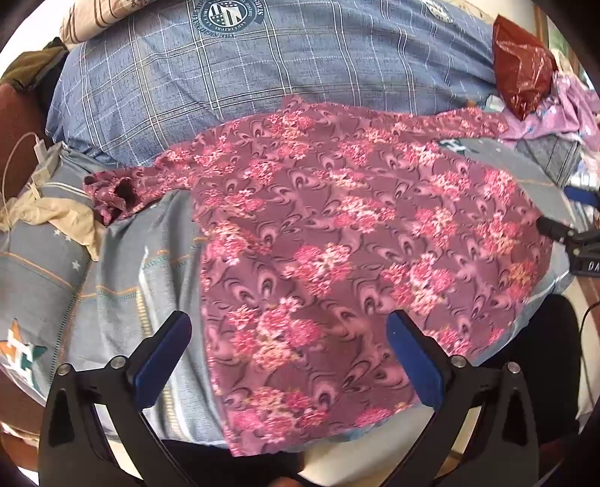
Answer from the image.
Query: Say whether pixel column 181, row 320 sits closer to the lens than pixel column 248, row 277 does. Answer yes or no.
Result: yes
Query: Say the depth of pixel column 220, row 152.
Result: About 37.1 cm from the camera.
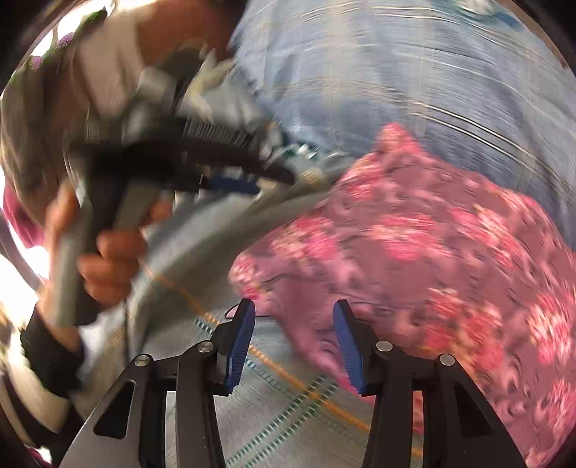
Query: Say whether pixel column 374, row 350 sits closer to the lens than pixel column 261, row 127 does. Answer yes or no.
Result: yes
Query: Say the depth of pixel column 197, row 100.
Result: About 36.7 cm from the camera.
